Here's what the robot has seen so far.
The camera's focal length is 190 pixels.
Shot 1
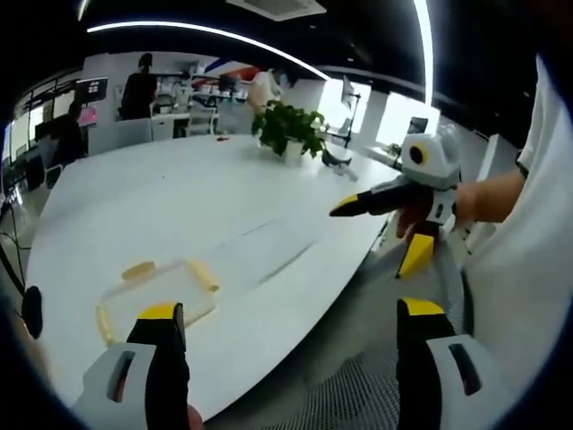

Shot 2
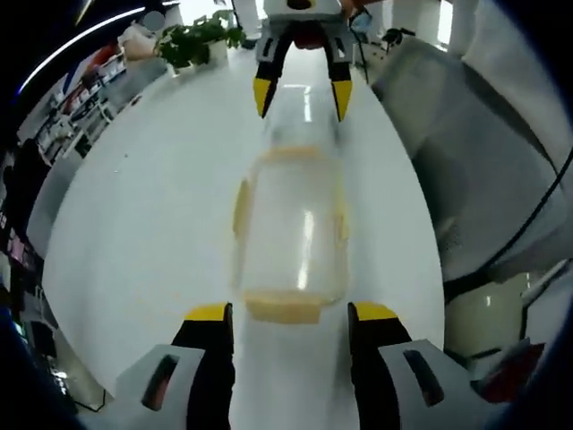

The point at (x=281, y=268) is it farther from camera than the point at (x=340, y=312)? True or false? true
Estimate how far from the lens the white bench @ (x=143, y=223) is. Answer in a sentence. The depth is 8.8 in.
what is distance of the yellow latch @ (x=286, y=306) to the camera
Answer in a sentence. The depth is 6.4 in.
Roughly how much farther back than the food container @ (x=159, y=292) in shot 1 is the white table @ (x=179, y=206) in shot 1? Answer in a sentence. I'd say 7.6 in.
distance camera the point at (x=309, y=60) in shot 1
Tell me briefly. About 169.1 in.
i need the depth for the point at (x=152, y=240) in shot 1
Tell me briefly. 11.7 in from the camera.
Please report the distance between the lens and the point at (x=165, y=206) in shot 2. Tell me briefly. Roughly 9.2 in.
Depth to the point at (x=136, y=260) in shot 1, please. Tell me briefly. Approximately 9.7 in.
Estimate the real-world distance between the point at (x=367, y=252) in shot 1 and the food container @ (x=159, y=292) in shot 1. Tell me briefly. Close to 17.2 in.
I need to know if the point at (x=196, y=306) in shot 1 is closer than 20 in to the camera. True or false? true
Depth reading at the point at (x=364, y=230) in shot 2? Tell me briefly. Around 7.5 in.
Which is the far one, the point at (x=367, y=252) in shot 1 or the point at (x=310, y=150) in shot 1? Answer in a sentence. The point at (x=310, y=150) in shot 1 lies farther out.
